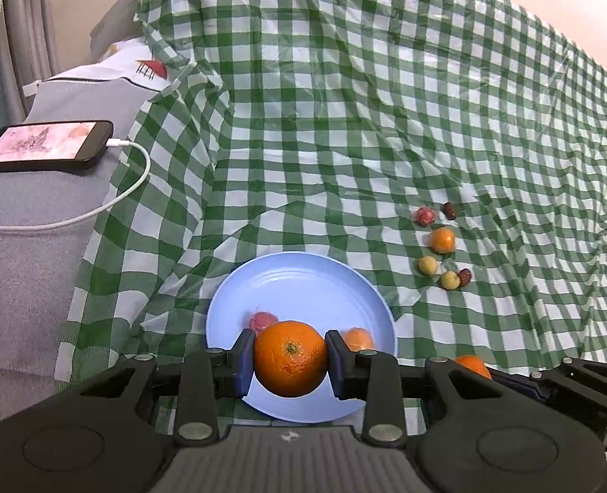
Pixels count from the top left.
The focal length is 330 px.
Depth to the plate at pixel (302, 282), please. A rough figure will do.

Somewhere near 0.38 metres.

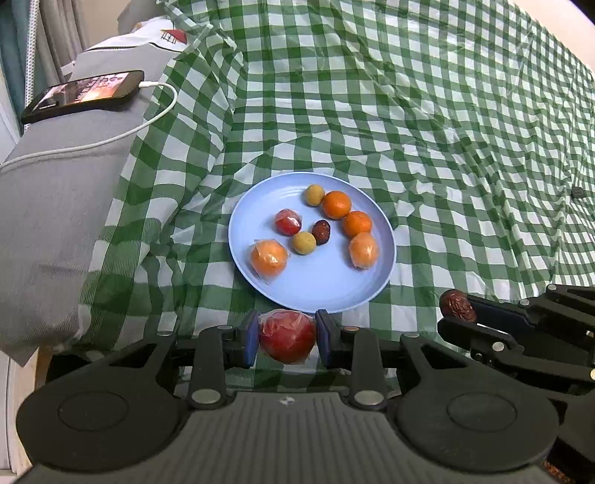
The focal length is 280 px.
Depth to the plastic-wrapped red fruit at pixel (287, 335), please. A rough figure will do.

Somewhere near 0.12 metres.

